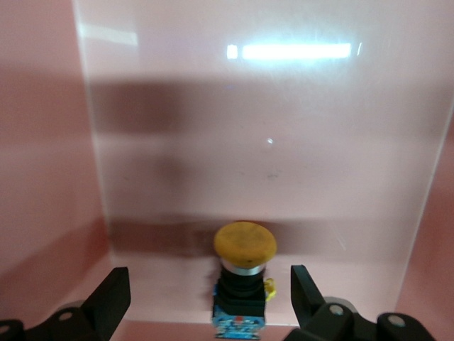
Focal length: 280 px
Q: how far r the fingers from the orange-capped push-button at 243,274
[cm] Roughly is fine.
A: 2
